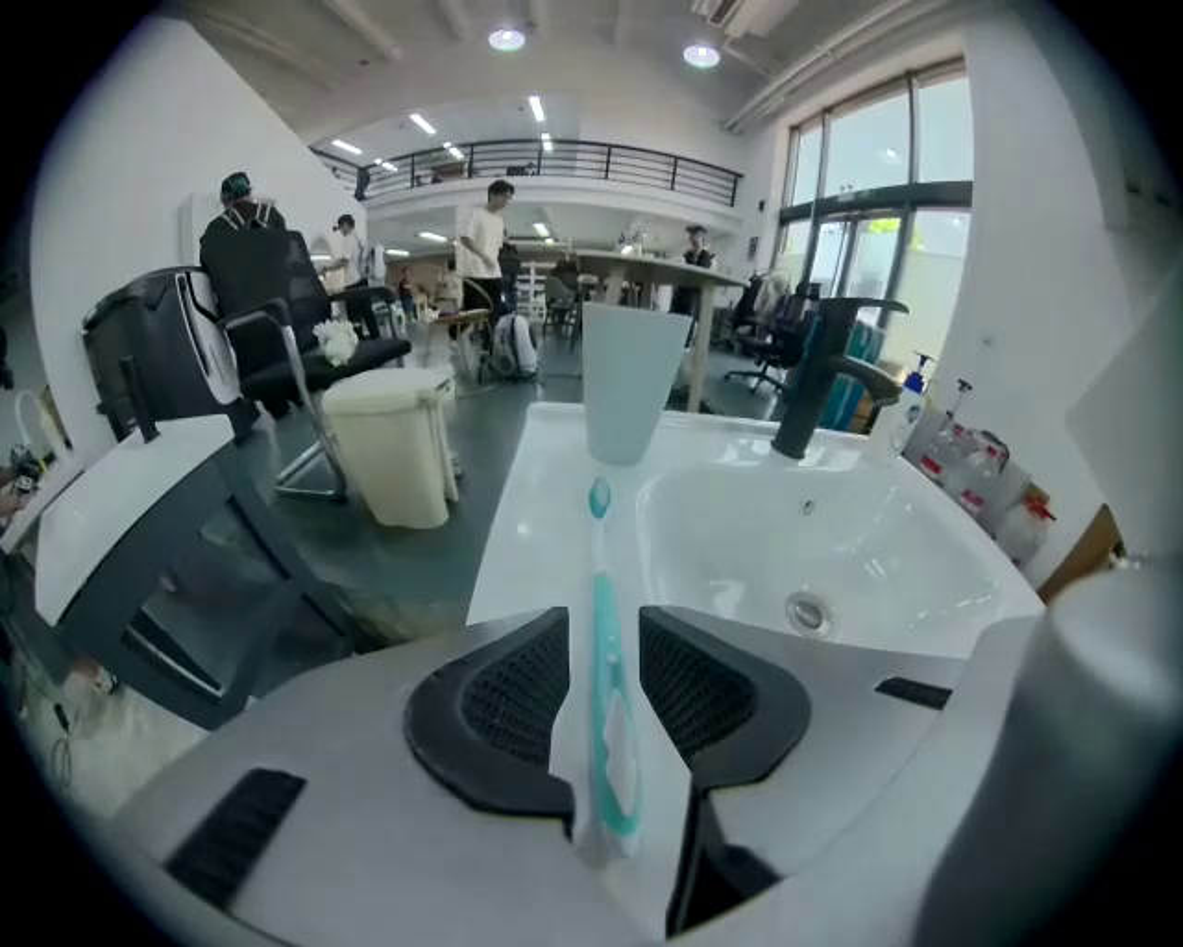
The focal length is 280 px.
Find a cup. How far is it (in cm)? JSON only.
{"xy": [631, 346], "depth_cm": 17.3}
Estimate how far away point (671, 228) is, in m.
4.172
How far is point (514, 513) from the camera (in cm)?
18.6
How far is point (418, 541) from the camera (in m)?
0.688
